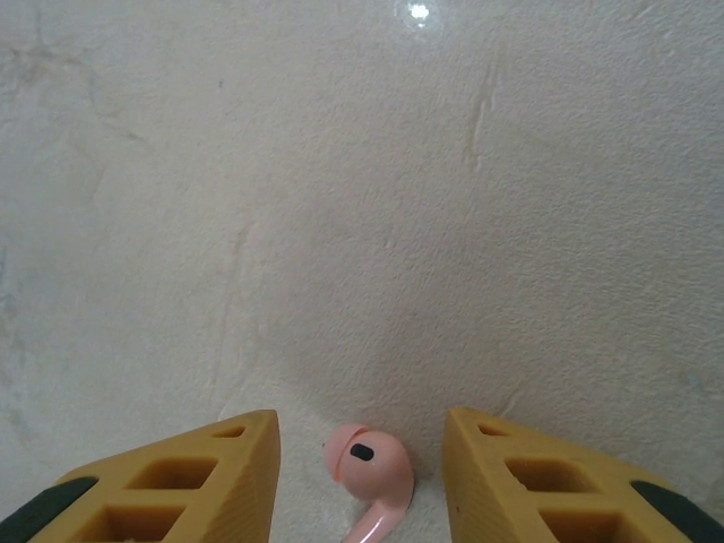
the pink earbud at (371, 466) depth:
3.7 in
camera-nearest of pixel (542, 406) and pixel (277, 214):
Pixel (542, 406)
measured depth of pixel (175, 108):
6.0 in
